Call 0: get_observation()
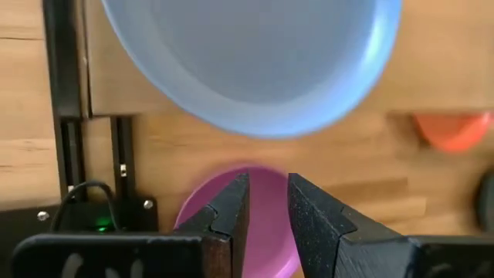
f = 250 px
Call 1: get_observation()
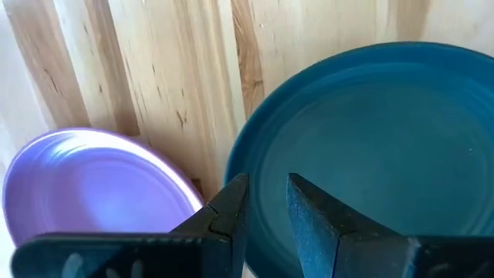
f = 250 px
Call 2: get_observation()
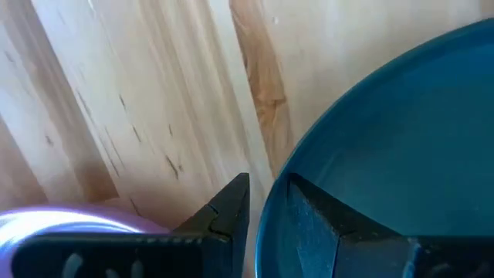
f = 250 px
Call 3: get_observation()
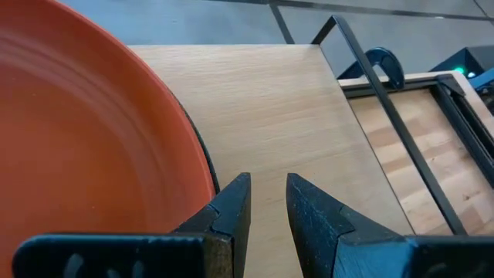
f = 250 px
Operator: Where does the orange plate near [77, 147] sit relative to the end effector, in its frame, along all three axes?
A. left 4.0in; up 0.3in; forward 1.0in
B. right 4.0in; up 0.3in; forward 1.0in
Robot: A
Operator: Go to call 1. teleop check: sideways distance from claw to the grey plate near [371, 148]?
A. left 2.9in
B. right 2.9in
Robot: B
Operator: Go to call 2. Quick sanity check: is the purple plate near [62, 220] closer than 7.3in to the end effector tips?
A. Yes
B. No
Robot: A
